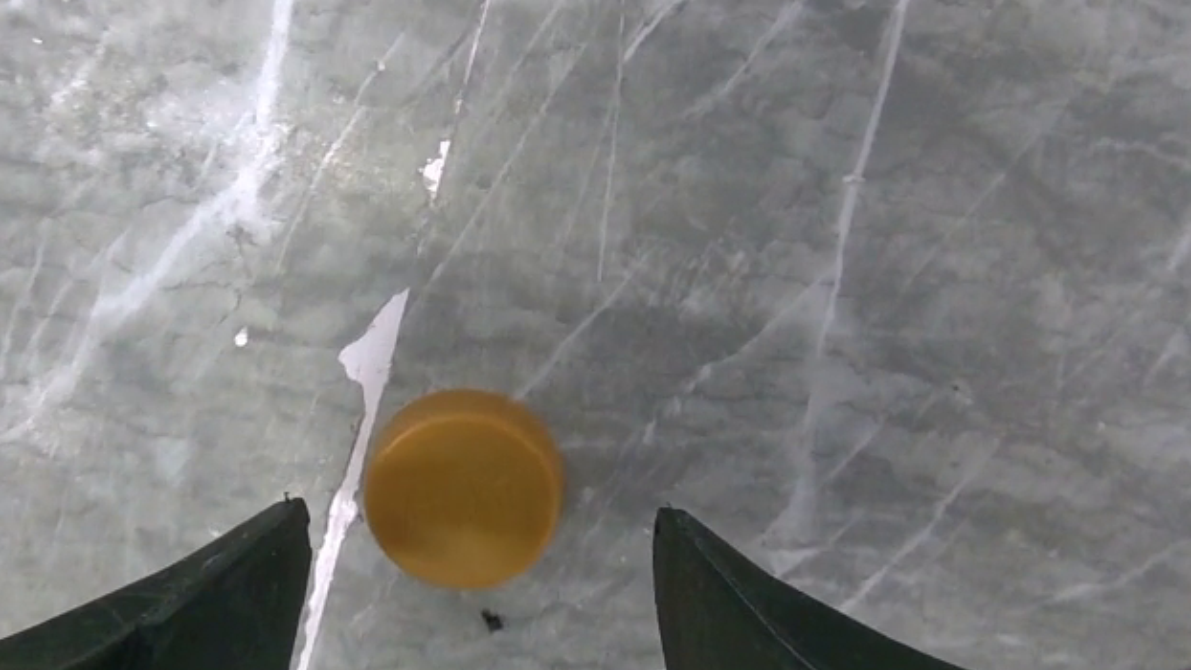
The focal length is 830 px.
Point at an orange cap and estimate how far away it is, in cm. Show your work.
Position in the image: (462, 479)
Endpoints: (364, 490), (561, 490)
Size in the image = 561 - 364 = 197 px
True size ~ 3.9 cm
Distance from the camera = focal length * true size / size in the image = 830 * 3.9 / 197 = 16.4 cm
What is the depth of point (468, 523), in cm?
16.3
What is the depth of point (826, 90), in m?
0.149
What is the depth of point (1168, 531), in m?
0.174
